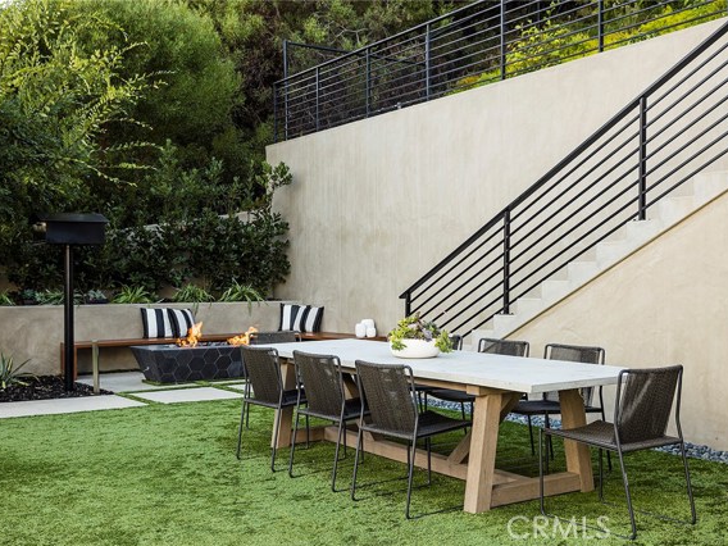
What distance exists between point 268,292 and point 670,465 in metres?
8.89

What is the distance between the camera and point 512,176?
31.9ft

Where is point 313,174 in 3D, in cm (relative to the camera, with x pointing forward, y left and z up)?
(1338, 74, 144)

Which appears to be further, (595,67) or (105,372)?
(105,372)

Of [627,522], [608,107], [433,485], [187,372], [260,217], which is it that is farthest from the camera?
[260,217]

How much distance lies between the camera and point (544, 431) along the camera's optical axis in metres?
4.93

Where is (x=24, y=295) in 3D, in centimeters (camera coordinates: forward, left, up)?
(1184, 441, -29)

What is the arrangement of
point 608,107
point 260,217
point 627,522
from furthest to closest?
point 260,217 → point 608,107 → point 627,522

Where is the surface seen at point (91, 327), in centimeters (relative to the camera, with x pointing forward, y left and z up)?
(1160, 347, -69)

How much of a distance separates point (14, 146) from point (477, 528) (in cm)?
564

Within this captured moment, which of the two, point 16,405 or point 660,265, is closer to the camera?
point 660,265

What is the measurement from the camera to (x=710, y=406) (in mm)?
6431

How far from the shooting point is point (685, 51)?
25.8ft

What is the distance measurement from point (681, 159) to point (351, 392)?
3571mm

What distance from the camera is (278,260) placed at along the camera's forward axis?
13.9 metres

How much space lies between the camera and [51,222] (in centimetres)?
938

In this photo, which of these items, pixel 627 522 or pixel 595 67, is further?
pixel 595 67

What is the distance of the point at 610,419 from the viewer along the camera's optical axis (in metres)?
7.54

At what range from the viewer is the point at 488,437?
16.1ft

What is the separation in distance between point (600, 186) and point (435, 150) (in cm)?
271

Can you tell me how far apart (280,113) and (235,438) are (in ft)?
39.0

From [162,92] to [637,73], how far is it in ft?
29.7

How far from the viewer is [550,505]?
5.00 meters
